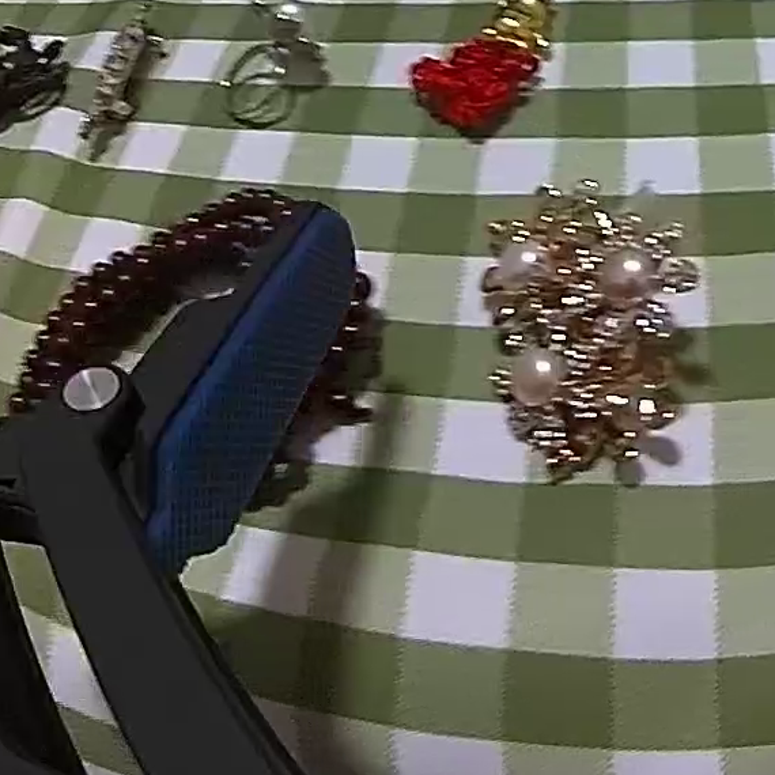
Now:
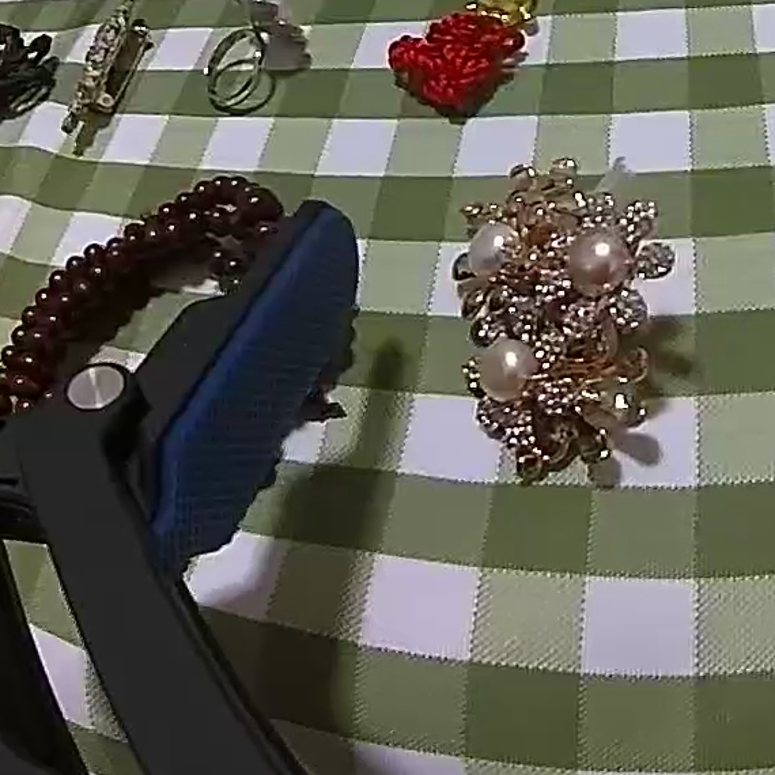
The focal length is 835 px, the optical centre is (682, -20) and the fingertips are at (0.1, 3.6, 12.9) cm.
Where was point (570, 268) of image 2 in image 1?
[600, 282]
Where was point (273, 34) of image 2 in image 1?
[294, 50]
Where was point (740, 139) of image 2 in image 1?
[746, 165]
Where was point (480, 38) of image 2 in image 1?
[500, 62]
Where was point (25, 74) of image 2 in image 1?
[37, 78]
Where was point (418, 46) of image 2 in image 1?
[439, 68]
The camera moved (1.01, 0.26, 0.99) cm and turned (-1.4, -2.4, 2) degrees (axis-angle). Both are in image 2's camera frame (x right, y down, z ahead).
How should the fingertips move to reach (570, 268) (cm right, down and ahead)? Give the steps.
Same point in image 1: (600, 282)
Lens distortion: noticeable, but triangulation still works here
Corrected for the turn = (600, 282) rotated by (1.4, 2.4, -2) degrees = (646, 260)
Shift in x = 646 - 570 = 76 px
Pixels from centre = 646 - 682 = -36 px
Depth = (focal length * move right - pixels from centre * move ahead) / shift = (835 * 1.01 - (-36) * 0.99) / 76 = (843.35 - (-35.64)) / 76 = 878.99 / 76 = 11.6 cm
Right of the camera ≈ -1.6 cm
Down from the camera ≈ 4.2 cm
Offset = (right, down, depth) - fingertips = (-1.6, 4.2, 11.6) - (0.1, 3.6, 12.9) = (-1.7, 0.6, -1.3) cm
Would the fingertips close on that exact spot? yes
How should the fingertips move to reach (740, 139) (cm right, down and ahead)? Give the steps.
Same point in image 1: (746, 165)
Lens distortion: small
Corrected for the turn = (746, 165) rotated by (1.4, 2.4, -2) degrees = (787, 141)
Shift in x = 787 - 740 = 47 px
Pixels from centre = 787 - 682 = 105 px
Depth = (focal length * move right - pixels from centre * move ahead) / shift = (835 * 1.01 - 105 * 0.99) / 47 = (843.35 - 103.95) / 47 = 739.4 / 47 = 15.7 cm
Right of the camera = (x - centre x) * depth / focal length = (740 - 682) * 15.7 / 835 = 1.1 cm
Down from the camera = (y - centre y) * depth / focal length = (139 - (-20)) * 15.7 / 835 = 3.0 cm
Offset = (right, down, depth) - fingertips = (1.1, 3.0, 15.7) - (0.1, 3.6, 12.9) = (1.0, -0.6, 2.8) cm
Would the fingertips close on that exact spot? no
